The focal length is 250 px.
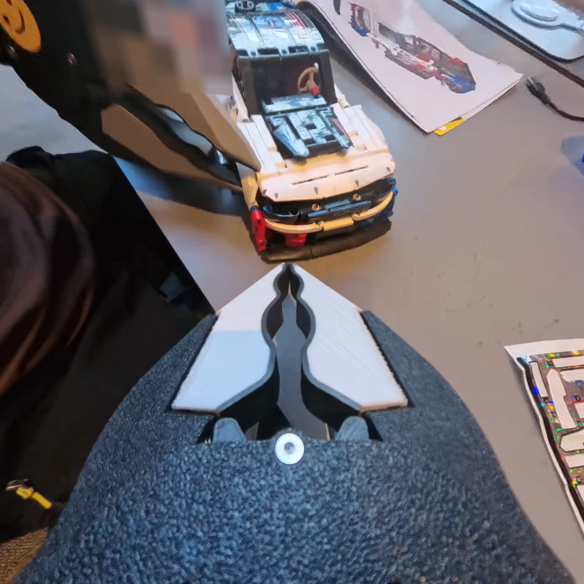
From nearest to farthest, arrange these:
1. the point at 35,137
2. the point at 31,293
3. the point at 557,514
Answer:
the point at 557,514, the point at 31,293, the point at 35,137

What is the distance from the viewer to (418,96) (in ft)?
0.967

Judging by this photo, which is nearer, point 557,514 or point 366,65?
point 557,514

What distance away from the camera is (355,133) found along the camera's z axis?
0.185m

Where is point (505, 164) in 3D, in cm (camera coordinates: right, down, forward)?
(23.2, -13.9, 26.7)

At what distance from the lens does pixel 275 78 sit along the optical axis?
0.188 m

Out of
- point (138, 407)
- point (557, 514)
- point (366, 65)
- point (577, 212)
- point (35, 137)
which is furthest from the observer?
point (35, 137)

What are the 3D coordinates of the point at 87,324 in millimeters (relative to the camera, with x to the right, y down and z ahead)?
(-206, 33, 246)

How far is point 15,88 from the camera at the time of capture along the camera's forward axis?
123.5 cm

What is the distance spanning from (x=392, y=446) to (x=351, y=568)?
0.024 meters

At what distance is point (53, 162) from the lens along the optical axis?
1.060ft

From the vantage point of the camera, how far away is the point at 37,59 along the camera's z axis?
0.463ft

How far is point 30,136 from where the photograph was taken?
1.118 m

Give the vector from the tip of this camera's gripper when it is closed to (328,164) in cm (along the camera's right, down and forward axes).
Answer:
(2.6, -7.6, 2.0)

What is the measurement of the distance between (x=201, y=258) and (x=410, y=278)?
169mm

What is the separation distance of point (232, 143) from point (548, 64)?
1.747ft

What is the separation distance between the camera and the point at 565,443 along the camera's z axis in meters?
0.162

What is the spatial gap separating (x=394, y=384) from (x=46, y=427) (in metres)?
0.280

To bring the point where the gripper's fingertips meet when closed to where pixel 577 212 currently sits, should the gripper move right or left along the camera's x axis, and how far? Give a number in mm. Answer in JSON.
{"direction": "right", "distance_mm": 290}

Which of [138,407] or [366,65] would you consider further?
[366,65]

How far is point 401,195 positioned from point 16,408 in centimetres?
37.6

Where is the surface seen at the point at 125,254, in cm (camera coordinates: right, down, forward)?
(-22.6, -5.1, 33.3)

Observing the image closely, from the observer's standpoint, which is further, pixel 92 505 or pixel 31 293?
pixel 31 293

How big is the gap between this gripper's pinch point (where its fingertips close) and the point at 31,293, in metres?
0.213

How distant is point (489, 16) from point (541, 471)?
0.637 m

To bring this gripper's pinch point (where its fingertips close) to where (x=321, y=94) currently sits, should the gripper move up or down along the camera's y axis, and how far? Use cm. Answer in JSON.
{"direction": "up", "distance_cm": 14.7}

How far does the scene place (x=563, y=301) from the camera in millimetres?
206
